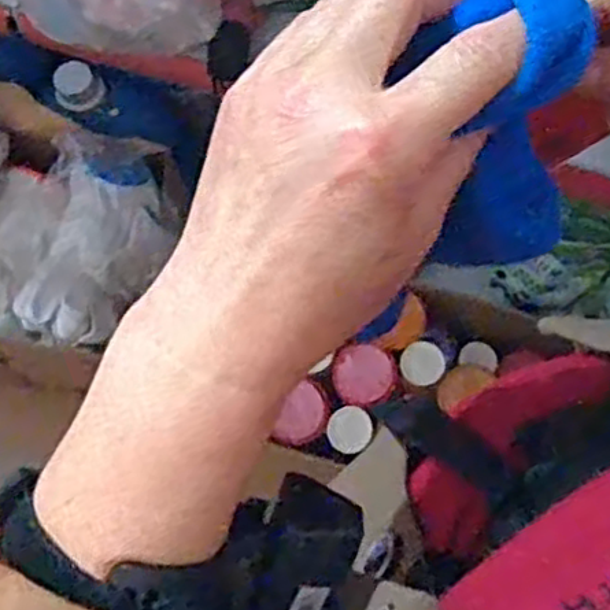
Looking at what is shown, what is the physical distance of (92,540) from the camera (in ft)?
0.880

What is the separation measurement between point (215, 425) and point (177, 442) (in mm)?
11

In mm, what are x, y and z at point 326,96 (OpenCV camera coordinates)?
(6, -59, 236)

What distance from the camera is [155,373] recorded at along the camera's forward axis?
0.263 meters

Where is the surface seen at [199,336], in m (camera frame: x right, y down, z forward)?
(-0.030, 0.008, 0.258)

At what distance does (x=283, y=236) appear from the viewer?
245 mm

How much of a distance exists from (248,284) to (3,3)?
84.1 centimetres

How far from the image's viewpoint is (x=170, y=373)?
0.261m

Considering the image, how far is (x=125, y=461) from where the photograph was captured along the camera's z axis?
263 millimetres

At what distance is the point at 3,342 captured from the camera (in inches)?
35.83

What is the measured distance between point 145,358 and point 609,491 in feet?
0.566

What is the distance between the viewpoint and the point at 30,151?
97.3 centimetres

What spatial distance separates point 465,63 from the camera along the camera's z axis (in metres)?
0.233

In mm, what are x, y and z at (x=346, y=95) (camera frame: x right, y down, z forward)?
(12, -59, 237)

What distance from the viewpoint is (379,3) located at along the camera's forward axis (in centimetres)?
24.1
